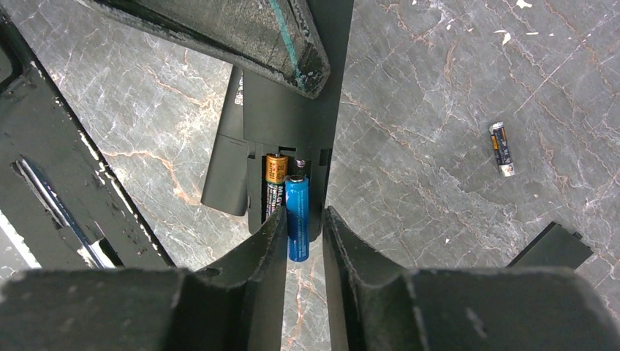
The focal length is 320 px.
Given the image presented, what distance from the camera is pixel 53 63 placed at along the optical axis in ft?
0.884

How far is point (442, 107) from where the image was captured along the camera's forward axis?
0.794 ft

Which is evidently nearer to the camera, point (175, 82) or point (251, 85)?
point (251, 85)

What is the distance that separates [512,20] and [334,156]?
16.2 centimetres

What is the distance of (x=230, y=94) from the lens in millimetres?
245

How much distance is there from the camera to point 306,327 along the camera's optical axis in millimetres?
287

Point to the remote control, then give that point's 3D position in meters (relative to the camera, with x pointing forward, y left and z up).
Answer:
[292, 118], at (0.122, 0.006, 0.023)

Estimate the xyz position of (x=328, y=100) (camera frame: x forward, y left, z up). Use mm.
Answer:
(122, -8, 29)

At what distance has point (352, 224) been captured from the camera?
0.873ft

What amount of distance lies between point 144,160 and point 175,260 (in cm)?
9.5

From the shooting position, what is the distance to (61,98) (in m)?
0.274

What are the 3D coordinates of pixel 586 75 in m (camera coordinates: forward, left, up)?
(0.228, -0.202, 0.073)

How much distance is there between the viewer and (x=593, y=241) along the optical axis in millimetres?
248

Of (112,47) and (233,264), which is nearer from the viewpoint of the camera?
(233,264)

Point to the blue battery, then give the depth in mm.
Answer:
(297, 208), 139 mm

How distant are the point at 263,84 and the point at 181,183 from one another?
0.188m

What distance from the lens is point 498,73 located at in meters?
0.234

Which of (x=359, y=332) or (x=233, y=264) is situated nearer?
(x=359, y=332)

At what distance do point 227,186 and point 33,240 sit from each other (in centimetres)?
20.5
